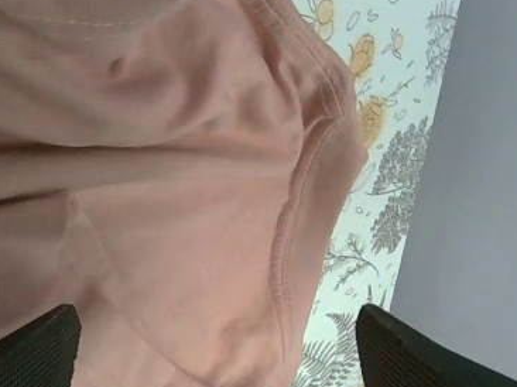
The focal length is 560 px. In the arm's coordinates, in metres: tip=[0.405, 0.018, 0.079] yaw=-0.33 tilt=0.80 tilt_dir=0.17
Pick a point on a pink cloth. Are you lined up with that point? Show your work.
Pink cloth: at (40, 105)
Spot straight below the gripper: (90, 230)
Gap right in the picture ≈ -0.017 m
Gap up in the picture ≈ 0.051 m
Picture right, in the arm's axes = (cos(yaw), sin(yaw)) = (cos(-0.33), sin(-0.33)) = (0.946, -0.324)
Picture up, in the arm's axes = (-sin(yaw), cos(yaw)) = (0.324, 0.946)
Move = gap right · picture right + gap up · picture up = -0.017 · (0.946, -0.324) + 0.051 · (0.324, 0.946) = (0.000, 0.054) m
New position = tip + move = (0.405, 0.018) + (0.000, 0.054) = (0.405, 0.072) m
Distance to move = √(0.000² + 0.054²) = 0.054 m
Lined up (within 0.02 m)? 0.054 ≥ 0.02, so no
